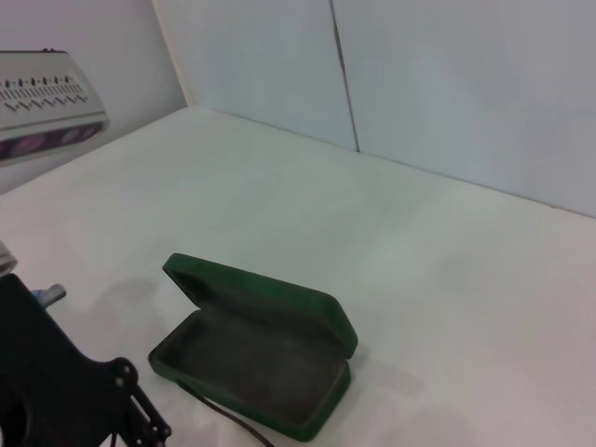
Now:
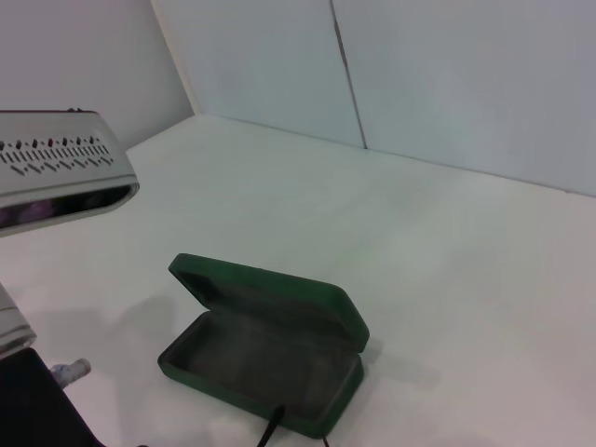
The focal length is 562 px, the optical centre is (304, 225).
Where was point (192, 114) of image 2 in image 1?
[185, 105]
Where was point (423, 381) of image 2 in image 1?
[407, 388]
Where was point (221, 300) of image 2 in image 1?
[212, 300]
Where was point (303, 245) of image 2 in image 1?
[293, 246]
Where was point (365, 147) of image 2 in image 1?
[358, 150]
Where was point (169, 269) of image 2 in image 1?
[163, 268]
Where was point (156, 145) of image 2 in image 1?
[149, 136]
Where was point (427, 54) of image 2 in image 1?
[424, 65]
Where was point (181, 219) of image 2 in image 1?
[172, 213]
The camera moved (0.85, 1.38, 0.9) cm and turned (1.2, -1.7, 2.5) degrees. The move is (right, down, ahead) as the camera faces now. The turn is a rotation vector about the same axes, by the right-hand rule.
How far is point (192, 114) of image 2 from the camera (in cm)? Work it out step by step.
Match in image 1: (185, 105)
Lens distortion: small
Corrected for the turn = (185, 105) rotated by (-1.2, 1.7, -2.5) degrees = (198, 123)
Shift in y = 123 - 114 = 9 px, too small to triangulate
Depth ≈ 102.3 cm
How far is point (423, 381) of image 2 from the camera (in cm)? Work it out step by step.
Match in image 1: (407, 388)
Lens distortion: small
Corrected for the turn = (407, 388) rotated by (-1.2, 1.7, -2.5) degrees = (432, 397)
Shift in y = 397 - 381 = 16 px
Pixels from centre = 397 - 225 = 172 px
Depth = (focal length × move down - pixels from centre × move ahead) / shift = (562 × 1.38 - 172 × 0.9) / 16 = (775.56 - 154.8) / 16 = 620.76 / 16 = 38.8 cm
